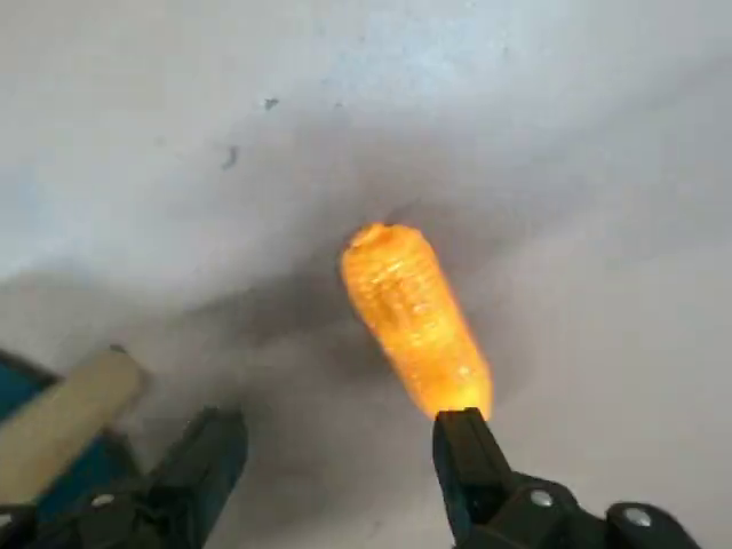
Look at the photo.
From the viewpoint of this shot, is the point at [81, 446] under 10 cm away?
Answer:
No.
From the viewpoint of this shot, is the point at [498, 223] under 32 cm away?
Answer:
Yes.
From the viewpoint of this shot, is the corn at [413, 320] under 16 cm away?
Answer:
No.
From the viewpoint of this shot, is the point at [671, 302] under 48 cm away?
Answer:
Yes.
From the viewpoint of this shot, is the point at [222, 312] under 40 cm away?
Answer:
Yes.
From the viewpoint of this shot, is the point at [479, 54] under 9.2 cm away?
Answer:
No.
